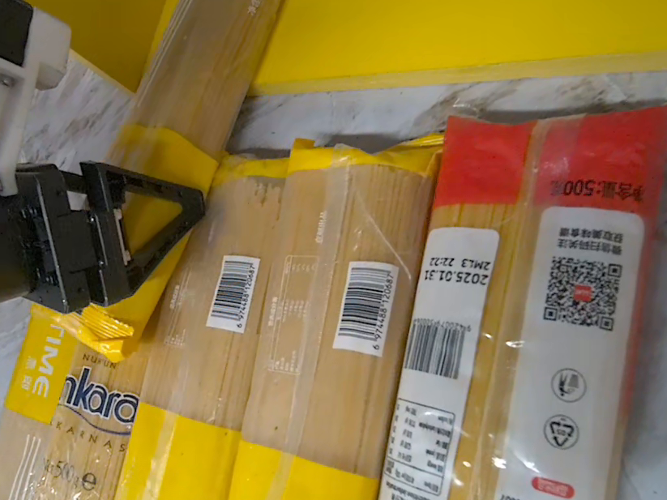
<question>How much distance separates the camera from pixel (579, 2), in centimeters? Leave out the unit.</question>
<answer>25.4</answer>
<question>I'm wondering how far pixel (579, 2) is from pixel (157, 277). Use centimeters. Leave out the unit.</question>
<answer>24.3</answer>
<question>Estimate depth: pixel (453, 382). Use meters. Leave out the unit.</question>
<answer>0.212</answer>
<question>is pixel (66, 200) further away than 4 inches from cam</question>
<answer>Yep.</answer>
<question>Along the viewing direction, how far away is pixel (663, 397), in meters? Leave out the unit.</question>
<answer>0.199</answer>
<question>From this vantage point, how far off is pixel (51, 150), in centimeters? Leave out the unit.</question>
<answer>50.4</answer>
